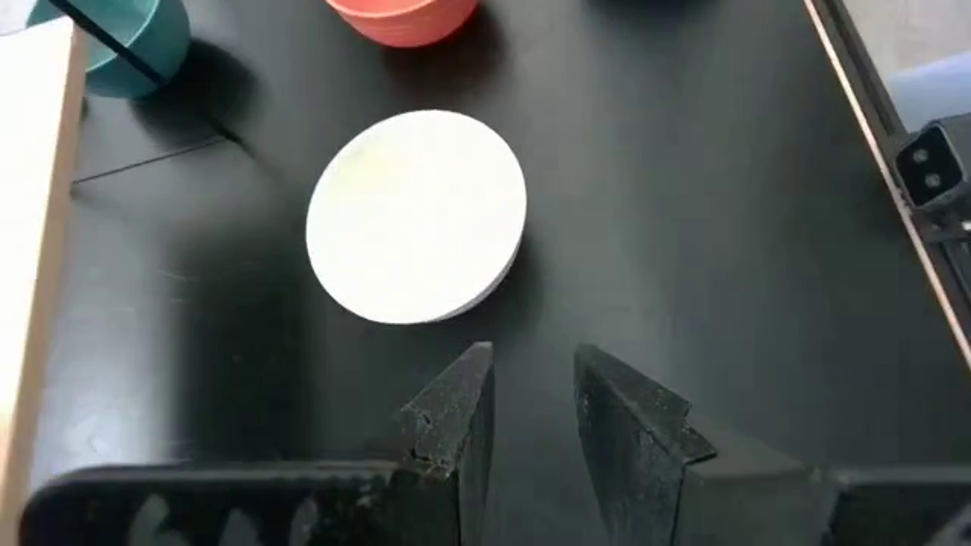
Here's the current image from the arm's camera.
The side of the gripper that the white bowl located at 416,217 is on is the left.
For the fingertips to be even with the white bowl located at 416,217, the arm must advance 23.6 cm.
